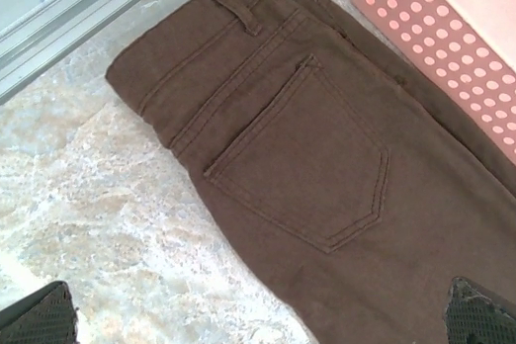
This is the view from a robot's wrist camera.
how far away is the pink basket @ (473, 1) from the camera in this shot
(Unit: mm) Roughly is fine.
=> 386
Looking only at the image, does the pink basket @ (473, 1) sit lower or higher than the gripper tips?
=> higher
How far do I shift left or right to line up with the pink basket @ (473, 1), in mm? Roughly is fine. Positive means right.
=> +217
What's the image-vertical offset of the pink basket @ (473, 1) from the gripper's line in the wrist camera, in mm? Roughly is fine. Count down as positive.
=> -48
